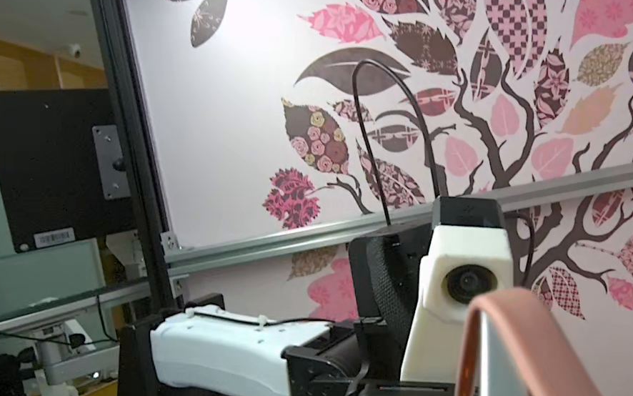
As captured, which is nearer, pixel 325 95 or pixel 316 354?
pixel 316 354

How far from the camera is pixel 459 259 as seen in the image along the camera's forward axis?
0.170m

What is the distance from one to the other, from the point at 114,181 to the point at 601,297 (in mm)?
813

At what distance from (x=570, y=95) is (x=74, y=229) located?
803 millimetres

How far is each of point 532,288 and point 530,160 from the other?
0.592 feet

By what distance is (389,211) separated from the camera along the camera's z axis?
70.4 centimetres

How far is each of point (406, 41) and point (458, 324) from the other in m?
0.568

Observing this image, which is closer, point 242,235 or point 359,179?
point 359,179

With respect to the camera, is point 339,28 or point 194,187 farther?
point 194,187

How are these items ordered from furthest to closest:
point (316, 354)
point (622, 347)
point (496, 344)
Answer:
point (622, 347), point (316, 354), point (496, 344)

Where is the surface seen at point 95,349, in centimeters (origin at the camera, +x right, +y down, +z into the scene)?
(-33.4, 22.8, 86.1)

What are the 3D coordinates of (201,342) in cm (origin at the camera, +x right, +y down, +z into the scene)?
(-8.8, 11.2, 42.6)

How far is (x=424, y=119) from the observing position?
2.262 feet

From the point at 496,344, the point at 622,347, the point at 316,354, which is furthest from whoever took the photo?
the point at 622,347

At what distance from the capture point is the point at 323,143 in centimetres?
72.6

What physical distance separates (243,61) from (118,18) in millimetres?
178

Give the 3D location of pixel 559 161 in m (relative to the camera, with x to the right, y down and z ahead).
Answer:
(0.353, -0.051, 0.643)

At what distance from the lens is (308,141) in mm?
732

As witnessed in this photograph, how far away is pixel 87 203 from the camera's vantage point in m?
0.896

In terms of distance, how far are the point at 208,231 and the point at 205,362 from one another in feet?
1.202

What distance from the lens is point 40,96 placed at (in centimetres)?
85.6

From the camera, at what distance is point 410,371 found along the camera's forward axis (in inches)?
8.59

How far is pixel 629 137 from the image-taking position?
2.020ft
